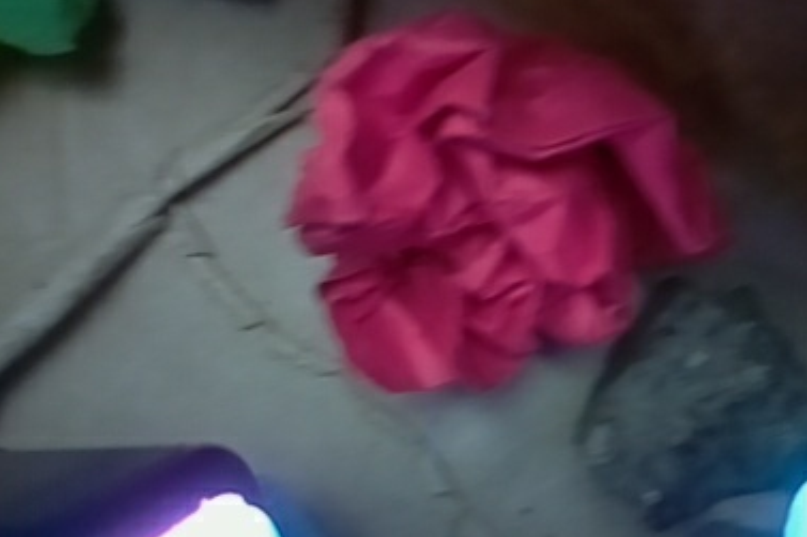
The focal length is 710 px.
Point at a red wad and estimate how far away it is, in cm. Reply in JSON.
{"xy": [493, 200], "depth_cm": 8.8}
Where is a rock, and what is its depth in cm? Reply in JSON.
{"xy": [696, 401], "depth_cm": 10.4}
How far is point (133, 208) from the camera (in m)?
0.13
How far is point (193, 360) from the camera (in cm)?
12.7
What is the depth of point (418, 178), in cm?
9.3
